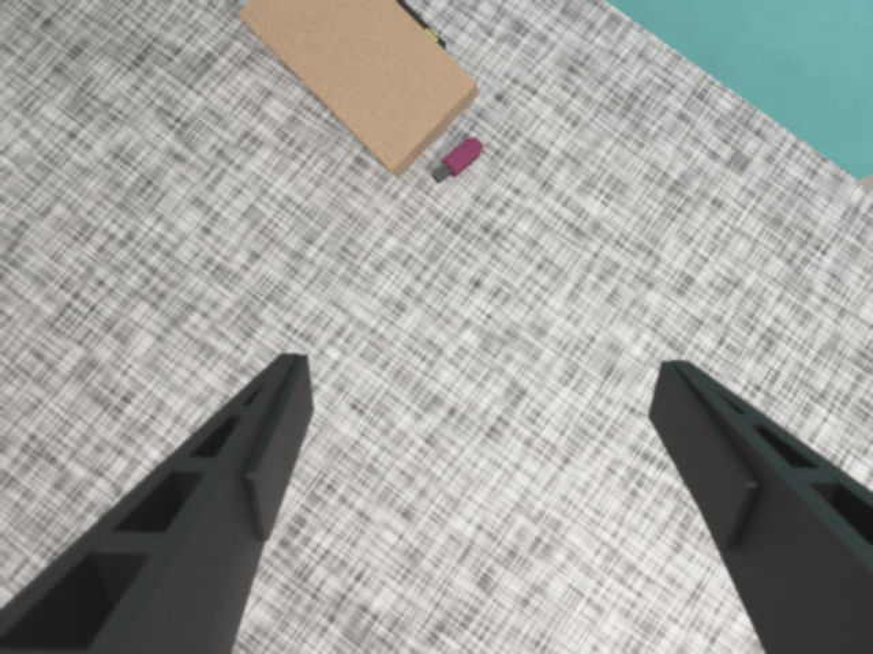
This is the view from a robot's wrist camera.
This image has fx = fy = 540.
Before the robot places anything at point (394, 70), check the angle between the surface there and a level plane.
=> Around 14 deg
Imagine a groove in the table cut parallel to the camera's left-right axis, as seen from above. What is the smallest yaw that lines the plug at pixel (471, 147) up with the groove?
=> Around 42 deg
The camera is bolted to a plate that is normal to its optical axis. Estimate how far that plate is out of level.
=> Around 8 deg
